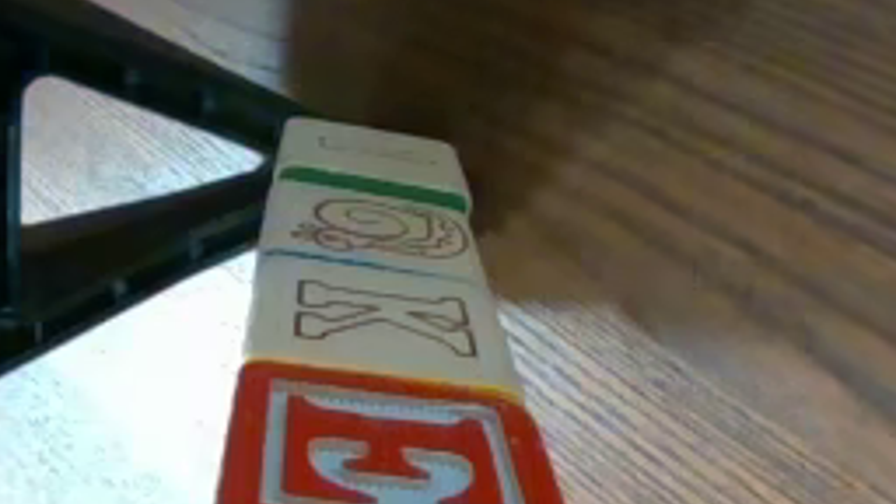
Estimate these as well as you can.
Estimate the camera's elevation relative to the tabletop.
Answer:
Roughly 0.157 metres
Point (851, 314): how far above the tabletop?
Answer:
Roughly 0.000 metres
